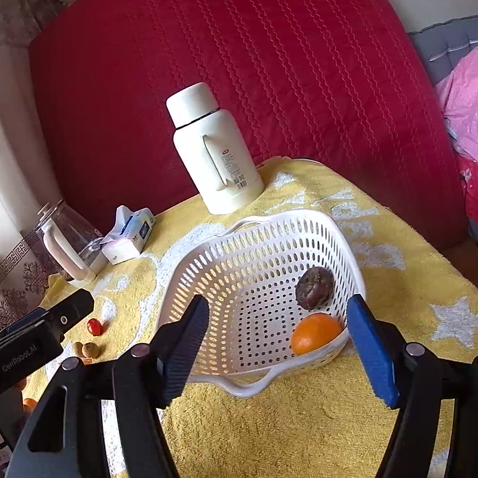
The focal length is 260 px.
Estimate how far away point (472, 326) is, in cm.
16.0
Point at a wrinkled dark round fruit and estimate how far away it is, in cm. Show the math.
Pixel: (314, 288)
Endpoints: (304, 308), (326, 267)
Apparent size = sqrt((326 - 304)^2 + (308 - 267)^2) = 47 px
Actual size ≈ 4.2 cm
Distance = focal length * actual size / apparent size = 260 * 4.2 / 47 = 23.2 cm
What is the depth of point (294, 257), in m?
0.278
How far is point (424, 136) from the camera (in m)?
0.902
